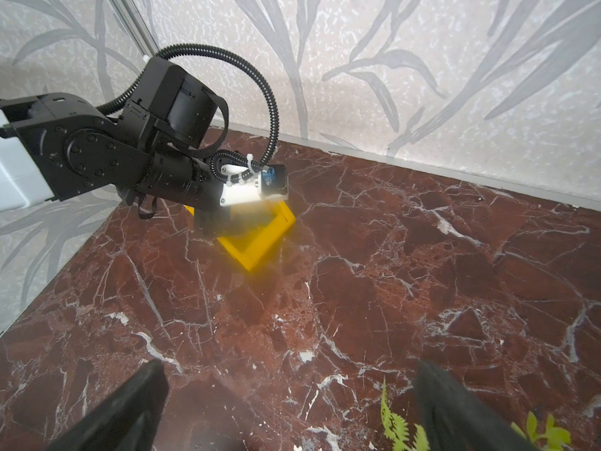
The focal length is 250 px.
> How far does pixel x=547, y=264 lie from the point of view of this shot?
377 mm
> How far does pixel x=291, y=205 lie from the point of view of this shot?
506 mm
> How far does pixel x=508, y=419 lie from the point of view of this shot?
301 mm
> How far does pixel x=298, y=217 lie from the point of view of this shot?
488 mm
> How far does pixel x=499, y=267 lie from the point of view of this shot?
386 mm
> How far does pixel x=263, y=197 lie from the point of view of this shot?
326 mm
